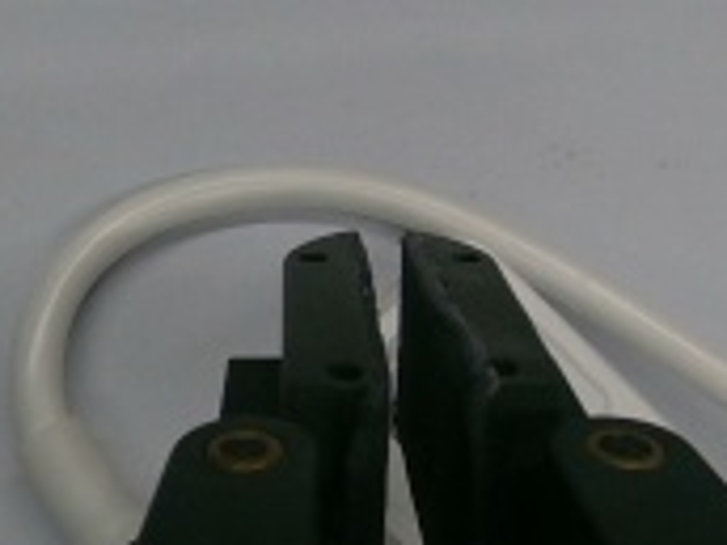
Please verify whether the lens is less than 20 cm from the point at 437,40. (Y/N)
Answer:
Y.
Give the depth of the point at 124,251 relative to the camera.
Answer:
14.1 cm.
Tell me the distance between the camera and the point at 686,242.
Answer:
17.1 cm.
How far does the camera sit from the point at 27,226?
Answer:
14.2 cm.
